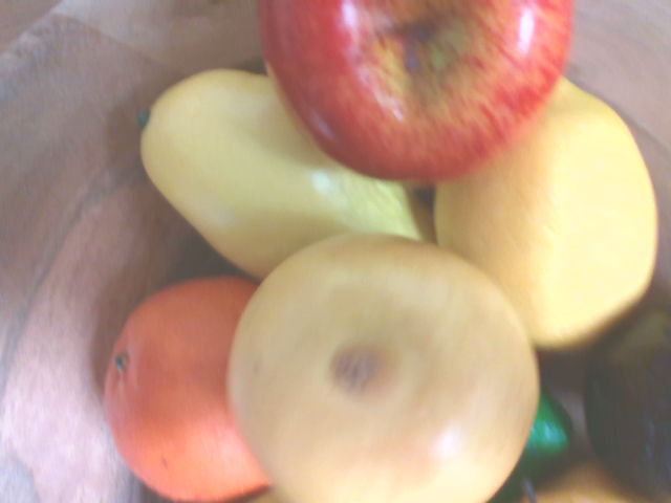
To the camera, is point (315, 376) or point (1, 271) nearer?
point (315, 376)

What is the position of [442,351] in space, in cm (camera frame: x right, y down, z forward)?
(2.5, 2.5, 15.2)

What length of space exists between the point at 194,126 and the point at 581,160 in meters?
0.107

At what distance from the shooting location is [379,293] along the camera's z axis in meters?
0.156

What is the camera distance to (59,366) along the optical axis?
0.228 m

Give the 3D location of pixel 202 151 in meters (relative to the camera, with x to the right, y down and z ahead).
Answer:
(-0.038, -0.027, 0.183)

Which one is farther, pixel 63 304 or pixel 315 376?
pixel 63 304

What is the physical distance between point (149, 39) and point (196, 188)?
2.09 inches

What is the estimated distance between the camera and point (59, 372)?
9.00 inches

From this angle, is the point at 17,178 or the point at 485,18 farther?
the point at 17,178

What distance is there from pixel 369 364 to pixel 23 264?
0.131m

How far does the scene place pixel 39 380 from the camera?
226 millimetres

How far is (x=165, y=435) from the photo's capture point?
19.5 cm

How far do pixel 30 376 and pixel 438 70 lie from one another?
17.6cm

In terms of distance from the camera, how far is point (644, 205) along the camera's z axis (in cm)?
17.8

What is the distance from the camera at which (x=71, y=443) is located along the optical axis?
23.4 cm

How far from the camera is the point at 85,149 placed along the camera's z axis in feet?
0.692

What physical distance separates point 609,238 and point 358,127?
3.08 inches

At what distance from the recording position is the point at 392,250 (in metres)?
0.163

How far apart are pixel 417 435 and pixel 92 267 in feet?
0.439

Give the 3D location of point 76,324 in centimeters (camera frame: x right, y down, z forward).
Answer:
(-9.2, 2.8, 22.7)
